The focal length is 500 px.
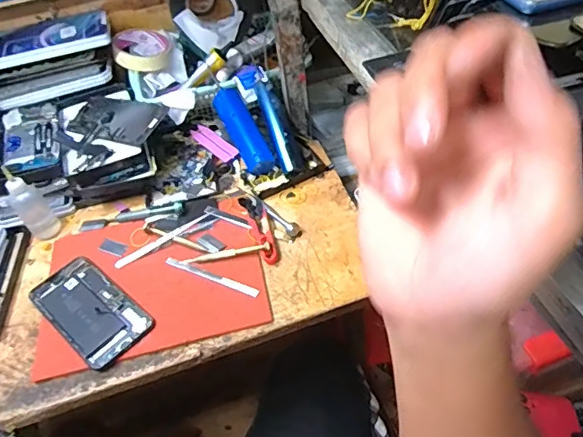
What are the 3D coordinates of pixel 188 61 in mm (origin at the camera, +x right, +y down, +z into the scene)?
(-166, -253, 828)

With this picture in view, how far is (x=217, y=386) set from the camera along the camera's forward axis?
1053 millimetres

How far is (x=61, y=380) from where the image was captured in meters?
0.515

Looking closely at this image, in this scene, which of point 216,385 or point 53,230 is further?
point 216,385

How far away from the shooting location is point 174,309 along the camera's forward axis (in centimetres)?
55.4

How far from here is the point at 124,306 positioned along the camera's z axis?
1.858 feet

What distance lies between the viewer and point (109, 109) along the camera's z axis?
724mm

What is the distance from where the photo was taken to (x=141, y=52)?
828mm

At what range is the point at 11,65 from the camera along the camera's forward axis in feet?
2.392

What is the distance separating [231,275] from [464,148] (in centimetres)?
40.9

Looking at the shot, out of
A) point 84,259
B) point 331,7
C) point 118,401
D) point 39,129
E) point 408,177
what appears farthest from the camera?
point 118,401

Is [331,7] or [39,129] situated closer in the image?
[331,7]

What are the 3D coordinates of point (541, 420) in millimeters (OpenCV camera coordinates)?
(278, 225, 545)

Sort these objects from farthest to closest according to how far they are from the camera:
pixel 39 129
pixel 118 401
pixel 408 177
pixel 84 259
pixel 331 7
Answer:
pixel 118 401
pixel 39 129
pixel 84 259
pixel 331 7
pixel 408 177

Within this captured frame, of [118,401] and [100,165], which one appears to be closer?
[100,165]

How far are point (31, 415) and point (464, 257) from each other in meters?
0.479

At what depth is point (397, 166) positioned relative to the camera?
7.69 inches

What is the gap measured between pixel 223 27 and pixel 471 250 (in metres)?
0.703

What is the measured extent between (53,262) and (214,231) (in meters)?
0.197

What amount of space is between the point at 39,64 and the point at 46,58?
1.10 inches

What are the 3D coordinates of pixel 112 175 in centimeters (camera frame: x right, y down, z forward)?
(-22.9, -5.5, 65.8)

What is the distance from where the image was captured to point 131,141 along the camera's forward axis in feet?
2.206

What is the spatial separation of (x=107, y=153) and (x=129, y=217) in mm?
90
